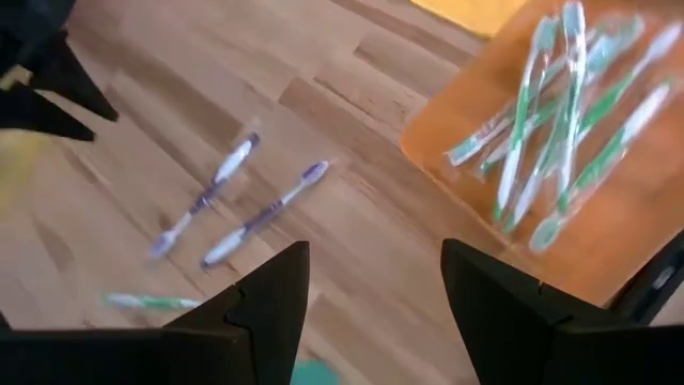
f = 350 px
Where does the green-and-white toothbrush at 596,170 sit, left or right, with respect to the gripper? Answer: right
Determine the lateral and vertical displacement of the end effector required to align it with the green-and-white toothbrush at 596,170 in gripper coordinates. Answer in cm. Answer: 20.2 centimeters right, then 3.0 centimeters down
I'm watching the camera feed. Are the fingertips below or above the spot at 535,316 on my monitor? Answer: above
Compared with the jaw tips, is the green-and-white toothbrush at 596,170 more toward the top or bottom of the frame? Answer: top
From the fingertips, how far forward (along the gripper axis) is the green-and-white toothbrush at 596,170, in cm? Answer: approximately 18.7 centimeters
